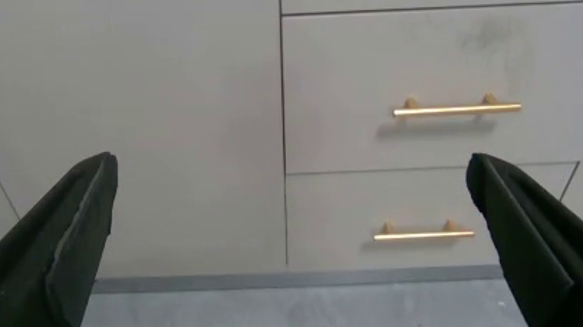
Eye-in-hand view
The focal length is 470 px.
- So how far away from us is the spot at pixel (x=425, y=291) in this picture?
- about 0.81 m
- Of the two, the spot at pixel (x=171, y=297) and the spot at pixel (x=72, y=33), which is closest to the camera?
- the spot at pixel (x=72, y=33)
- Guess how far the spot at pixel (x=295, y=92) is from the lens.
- about 0.53 m
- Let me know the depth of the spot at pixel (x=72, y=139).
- about 0.56 m
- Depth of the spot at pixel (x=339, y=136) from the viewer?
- about 0.57 m
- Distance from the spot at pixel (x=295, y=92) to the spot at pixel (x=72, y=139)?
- about 0.28 m
